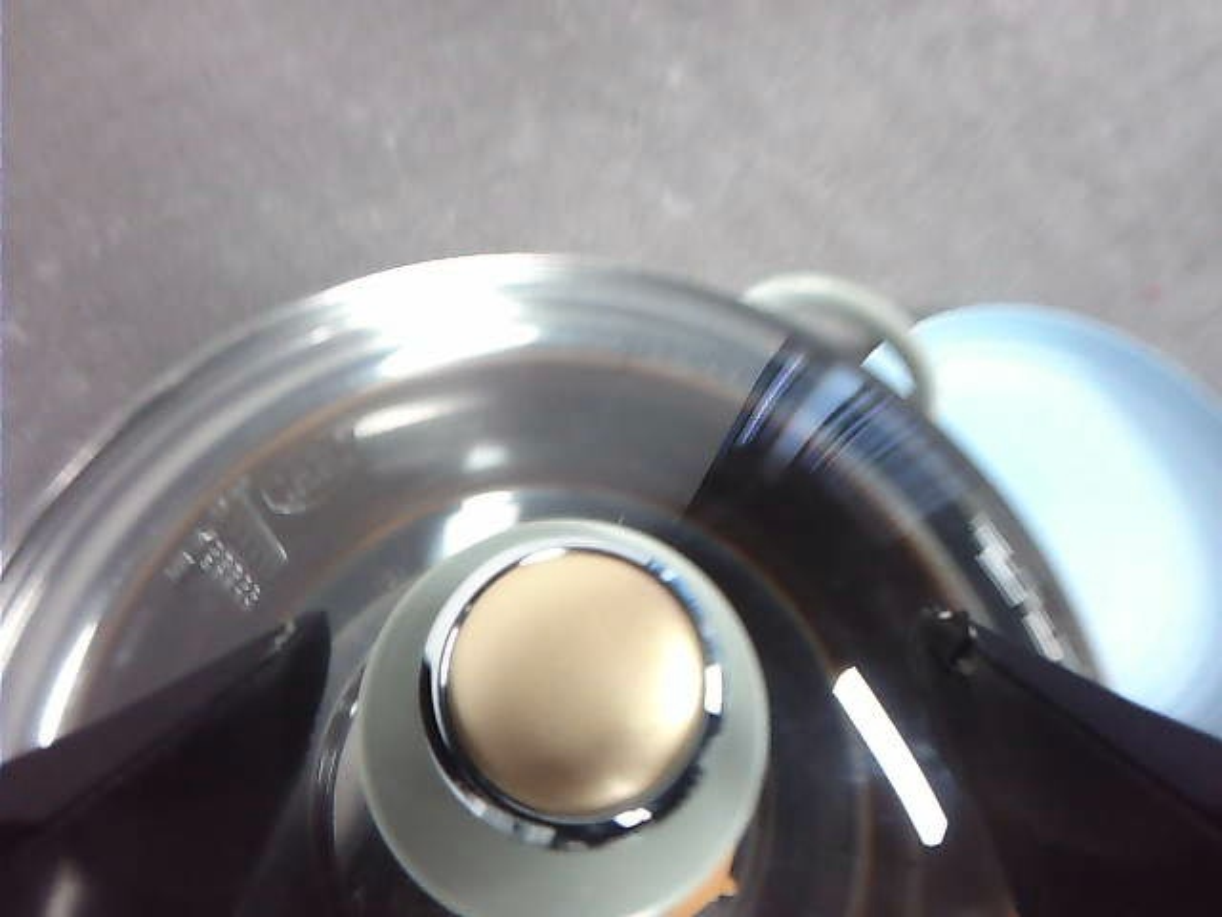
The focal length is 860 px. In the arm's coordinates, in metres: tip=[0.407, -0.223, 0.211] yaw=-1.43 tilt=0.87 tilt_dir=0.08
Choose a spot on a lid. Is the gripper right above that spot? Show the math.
Lid: at (506, 583)
Where the gripper would land: (624, 637)
Gap right in the picture ≈ -0.019 m
Gap up in the picture ≈ 0.009 m
Picture right, in the arm's axes = (cos(yaw), sin(yaw)) = (cos(-1.43), sin(-1.43)) = (0.140, -0.990)
Picture up, in the arm's axes = (-sin(yaw), cos(yaw)) = (0.990, 0.140)
Move = gap right × picture right + gap up × picture up = -0.019 × (0.140, -0.990) + 0.009 × (0.990, 0.140) = (0.006, 0.020) m
Target = tip + move = (0.407, -0.223) + (0.006, 0.020) = (0.413, -0.203) m
Distance to move = √(0.006² + 0.020²) = 0.021 m
Lined up (within 0.02 m)? 0.021 ≥ 0.02, so no
